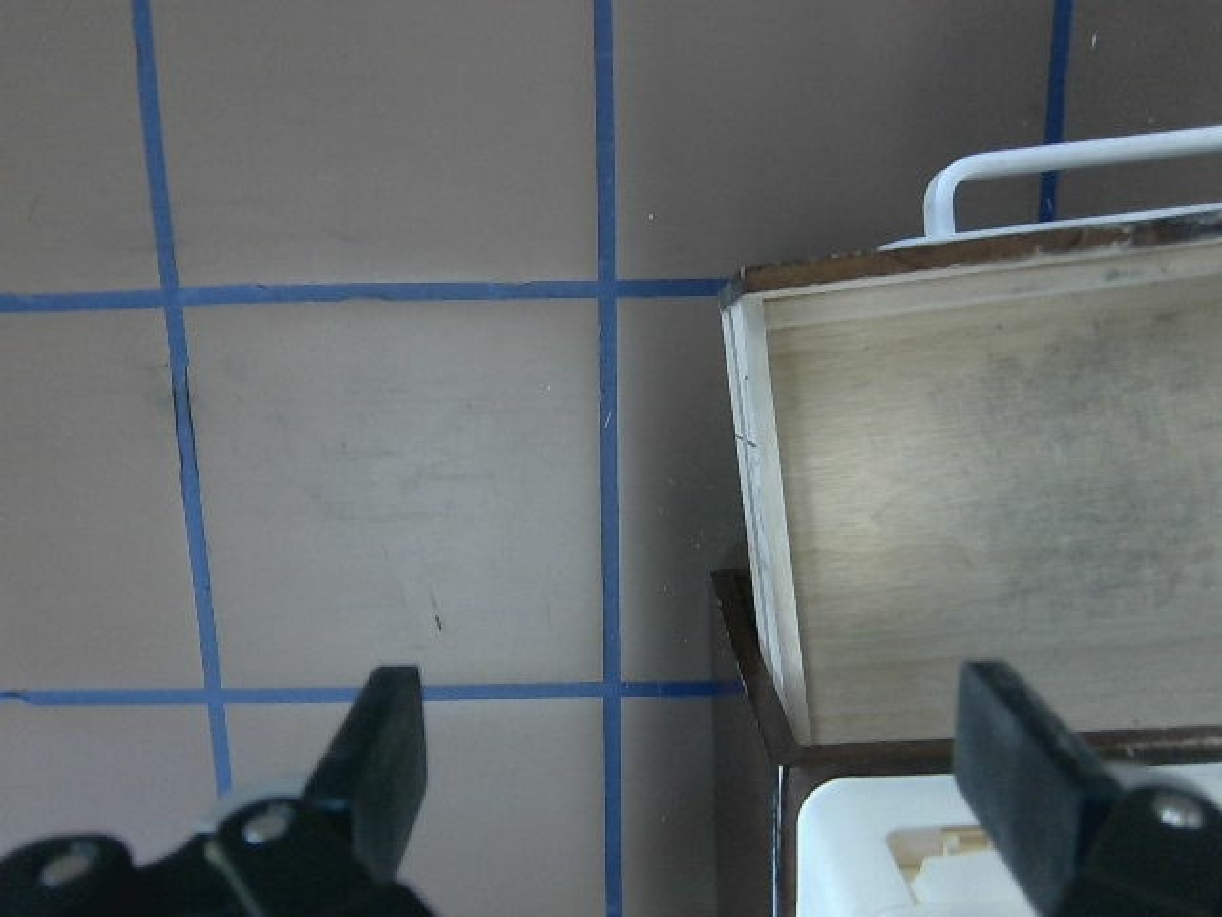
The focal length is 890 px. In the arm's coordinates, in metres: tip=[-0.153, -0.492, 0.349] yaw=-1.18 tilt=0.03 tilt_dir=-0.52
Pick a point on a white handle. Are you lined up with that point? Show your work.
White handle: at (1194, 142)
Spot straight below the gripper: (645, 409)
Error right in the picture ~ 0.211 m
Error up in the picture ~ 0.119 m
Picture right, in the arm's axes = (cos(yaw), sin(yaw)) = (cos(-1.18), sin(-1.18)) = (0.381, -0.925)
Picture up, in the arm's axes = (-sin(yaw), cos(yaw)) = (0.925, 0.381)
Move = error right * picture right + error up * picture up = 0.211 * (0.381, -0.925) + 0.119 * (0.925, 0.381) = (0.190, -0.150) m
Target = tip + move = (-0.153, -0.492) + (0.190, -0.150) = (0.037, -0.642) m
Length of the move = sqrt(0.190**2 + (-0.150)**2) = 0.242 m
Lined up (within 0.02 m)? 0.242 >= 0.02, so no
